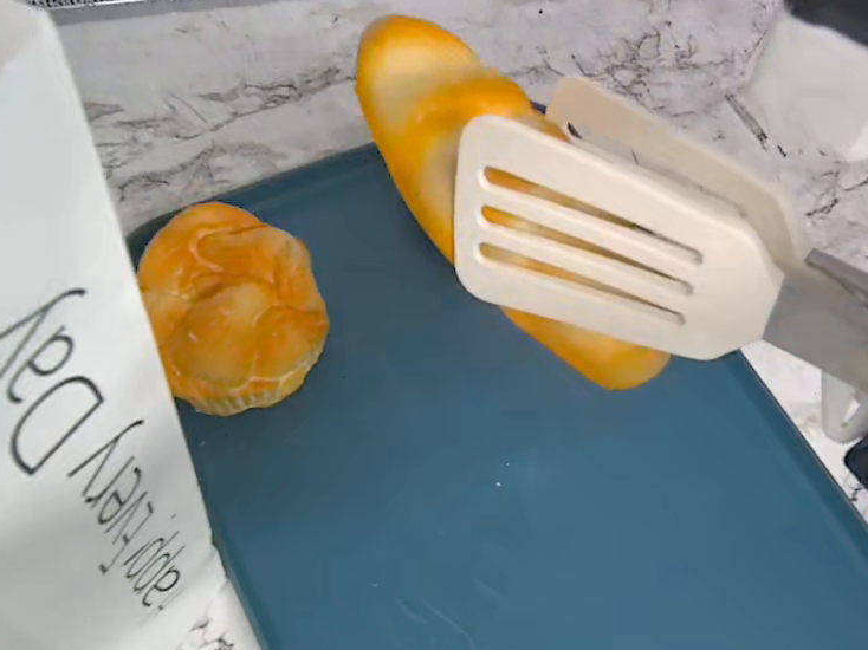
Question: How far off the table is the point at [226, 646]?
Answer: 0.0 centimeters

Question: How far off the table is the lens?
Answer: 34.9 centimeters

